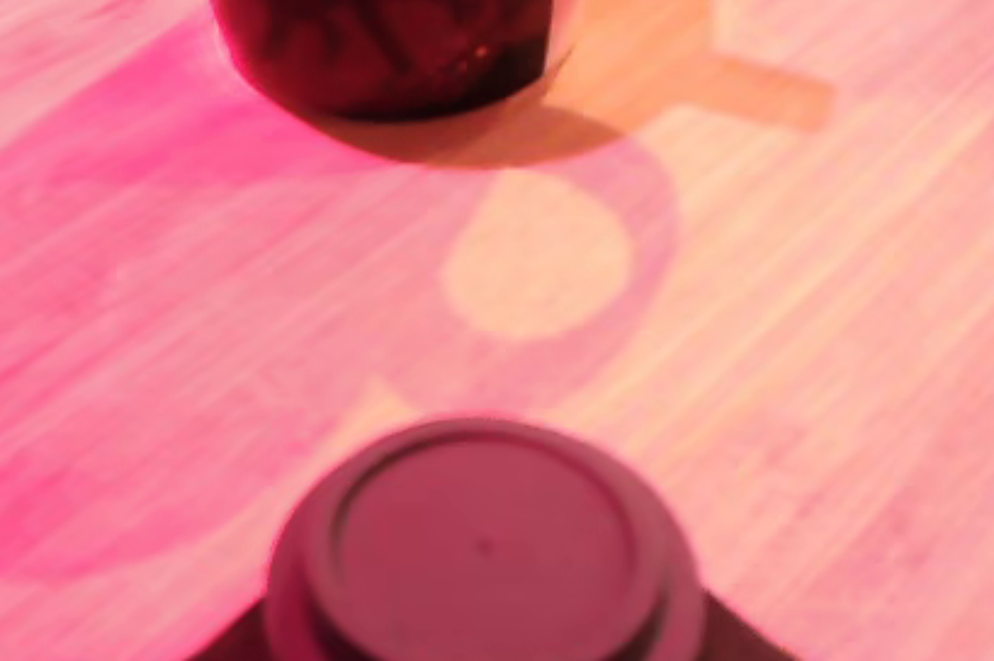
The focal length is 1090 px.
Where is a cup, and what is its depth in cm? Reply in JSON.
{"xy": [484, 594], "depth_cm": 7.8}
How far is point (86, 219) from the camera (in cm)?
17.9
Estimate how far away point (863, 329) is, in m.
0.16
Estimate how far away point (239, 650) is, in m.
0.10
